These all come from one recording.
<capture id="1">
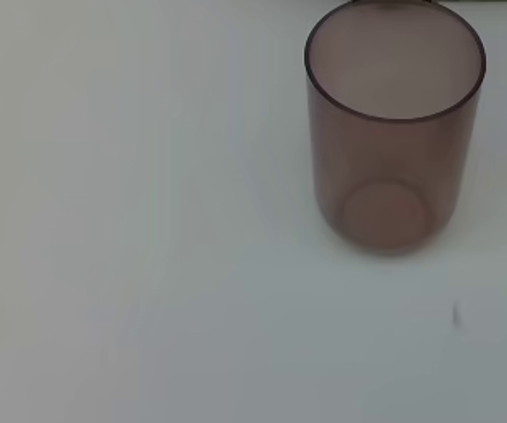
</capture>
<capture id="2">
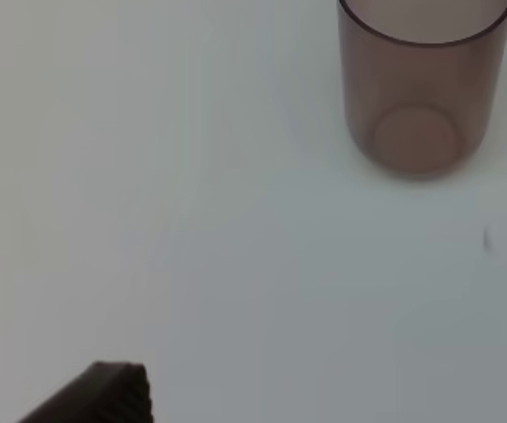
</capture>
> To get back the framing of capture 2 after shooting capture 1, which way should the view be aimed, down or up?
down
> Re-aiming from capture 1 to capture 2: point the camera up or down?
down
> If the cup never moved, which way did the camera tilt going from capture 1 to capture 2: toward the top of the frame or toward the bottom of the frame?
toward the bottom of the frame
